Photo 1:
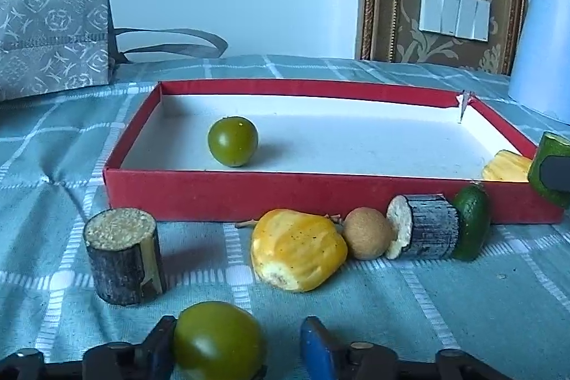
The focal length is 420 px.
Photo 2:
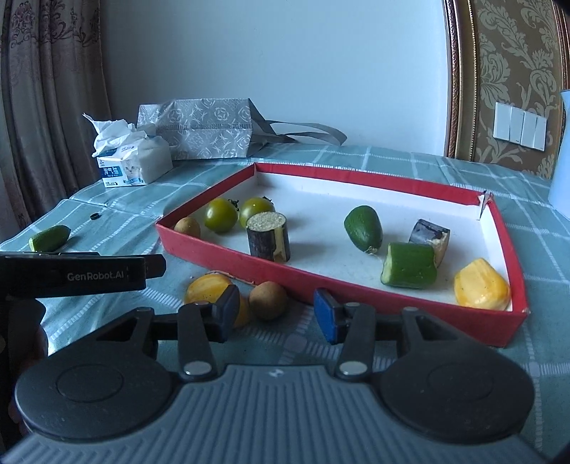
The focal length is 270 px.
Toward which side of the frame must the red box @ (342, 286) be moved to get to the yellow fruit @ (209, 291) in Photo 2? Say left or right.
left
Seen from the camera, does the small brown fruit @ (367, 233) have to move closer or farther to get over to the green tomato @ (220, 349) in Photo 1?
closer
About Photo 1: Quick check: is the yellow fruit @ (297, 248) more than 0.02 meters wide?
Yes.
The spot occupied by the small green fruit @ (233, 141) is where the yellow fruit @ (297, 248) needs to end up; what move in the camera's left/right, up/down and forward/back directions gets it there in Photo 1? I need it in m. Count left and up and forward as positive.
(0.031, 0.067, 0.083)
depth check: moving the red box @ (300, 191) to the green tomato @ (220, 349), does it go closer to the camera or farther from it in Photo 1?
closer
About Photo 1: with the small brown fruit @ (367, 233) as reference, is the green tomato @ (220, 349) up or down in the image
down
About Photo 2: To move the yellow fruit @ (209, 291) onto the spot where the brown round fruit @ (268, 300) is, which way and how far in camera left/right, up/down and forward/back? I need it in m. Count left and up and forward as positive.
(-0.040, -0.004, -0.004)
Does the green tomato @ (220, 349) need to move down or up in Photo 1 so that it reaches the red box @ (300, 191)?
up
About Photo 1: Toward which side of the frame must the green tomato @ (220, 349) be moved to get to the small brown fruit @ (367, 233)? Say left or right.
right
